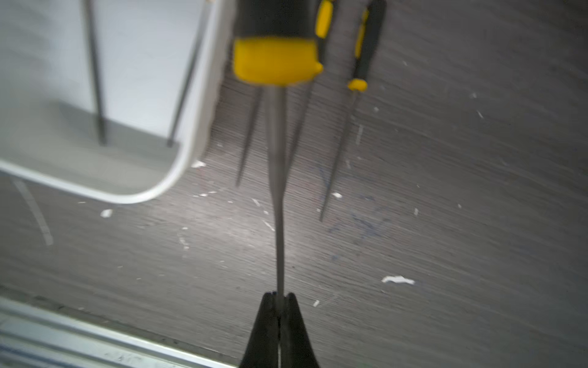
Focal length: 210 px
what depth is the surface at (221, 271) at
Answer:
About 215 millimeters
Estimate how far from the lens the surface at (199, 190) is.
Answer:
About 197 millimeters
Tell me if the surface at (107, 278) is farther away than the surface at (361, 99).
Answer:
Yes
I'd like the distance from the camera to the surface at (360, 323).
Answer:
About 226 millimeters
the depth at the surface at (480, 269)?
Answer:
About 211 millimeters
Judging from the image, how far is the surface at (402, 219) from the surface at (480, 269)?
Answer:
About 100 millimeters
